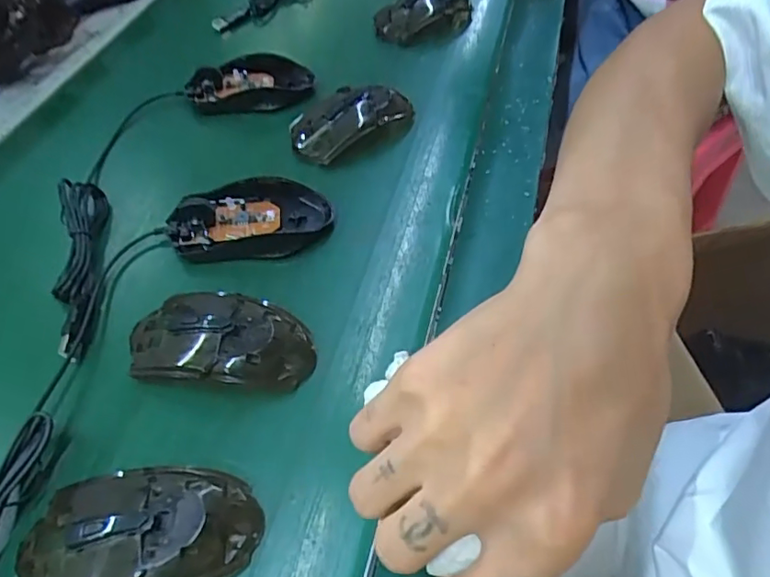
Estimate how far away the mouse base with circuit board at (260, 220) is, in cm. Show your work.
Edges: (166, 224), (333, 213)
Actual span ≈ 12.0 cm
Span in pixels = √((333 − 166)² + (224 − 213)²) = 167 px
Focal length ≈ 560 px
Distance = focal length × actual span ÷ span in pixels = 560 × 12.0 ÷ 167 = 40.2 cm
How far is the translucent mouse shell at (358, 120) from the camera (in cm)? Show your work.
Edges: (293, 151), (400, 92)
Actual span ≈ 10.1 cm
Span in pixels = √((400 − 293)² + (151 − 92)²) = 122 px
Distance = focal length × actual span ÷ span in pixels = 560 × 10.1 ÷ 122 = 46.4 cm
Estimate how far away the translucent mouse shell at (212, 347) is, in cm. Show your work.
Edges: (129, 334), (316, 352)
Actual span ≈ 11.1 cm
Span in pixels = √((316 − 129)² + (352 − 334)²) = 188 px
Distance = focal length × actual span ÷ span in pixels = 560 × 11.1 ÷ 188 = 33.1 cm
